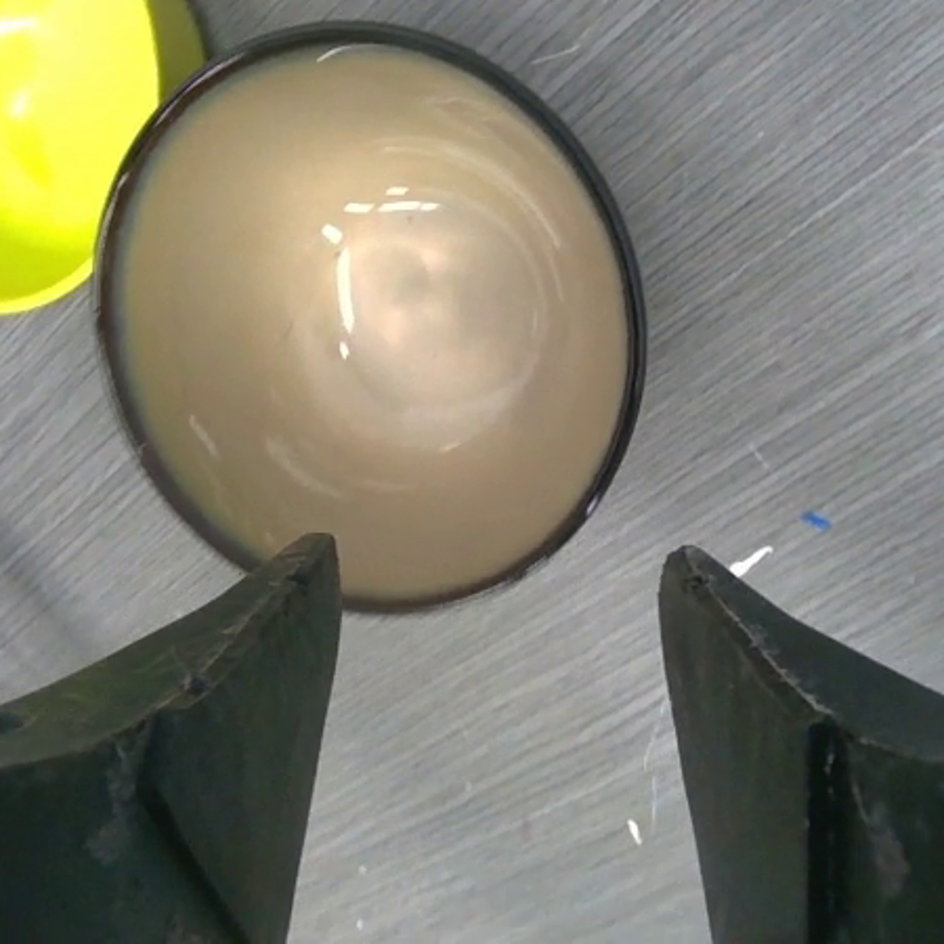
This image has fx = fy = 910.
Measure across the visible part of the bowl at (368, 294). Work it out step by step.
Actual size ≈ 12.2 cm
Opposite edges: (277, 35), (464, 596)
Size in the image = √((464 - 277)² + (596 - 35)²) = 591 px
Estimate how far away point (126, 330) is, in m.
0.204
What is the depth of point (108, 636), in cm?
31.5
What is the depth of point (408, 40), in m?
0.175
